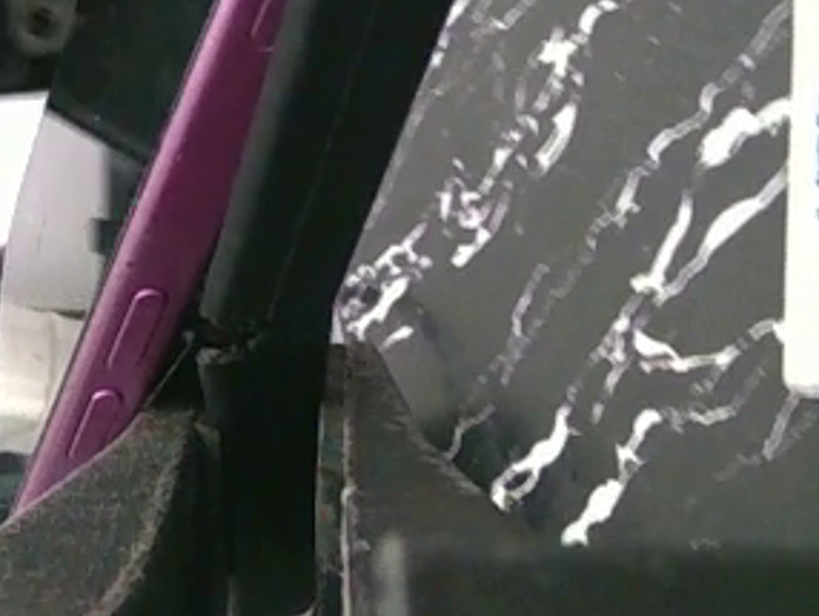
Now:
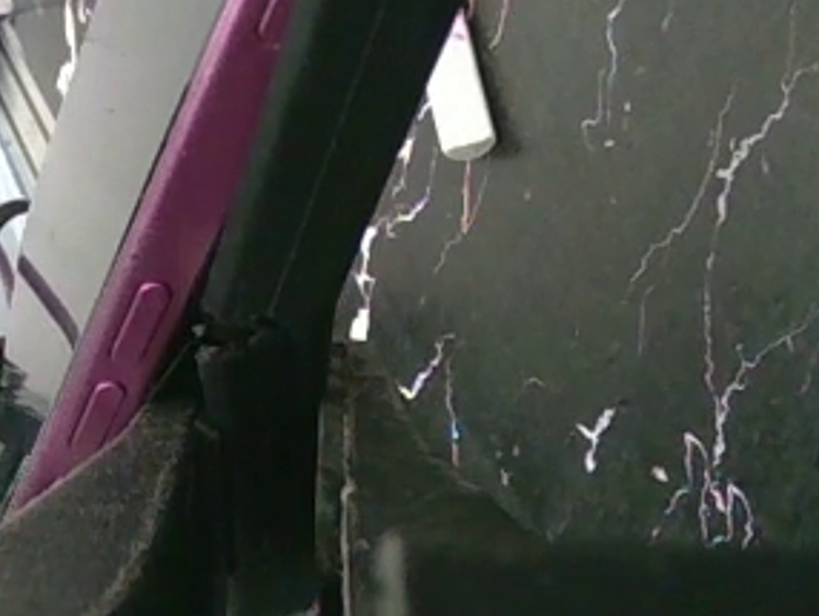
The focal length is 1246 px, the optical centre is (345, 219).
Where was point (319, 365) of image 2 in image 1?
on the gripper
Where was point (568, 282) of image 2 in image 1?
out of view
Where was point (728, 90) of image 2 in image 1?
out of view
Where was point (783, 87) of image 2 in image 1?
out of view
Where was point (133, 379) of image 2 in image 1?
on the gripper
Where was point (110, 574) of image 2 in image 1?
on the gripper
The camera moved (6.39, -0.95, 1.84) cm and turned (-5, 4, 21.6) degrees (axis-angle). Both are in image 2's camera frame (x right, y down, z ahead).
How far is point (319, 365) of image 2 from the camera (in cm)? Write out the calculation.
Match in image 1: it moves with the camera, so can't triangulate
Depth by eye ≈ 11.3 cm
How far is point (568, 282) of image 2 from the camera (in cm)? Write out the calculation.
Match in image 1: out of view, so can't triangulate
Depth by eye ≈ 26.4 cm
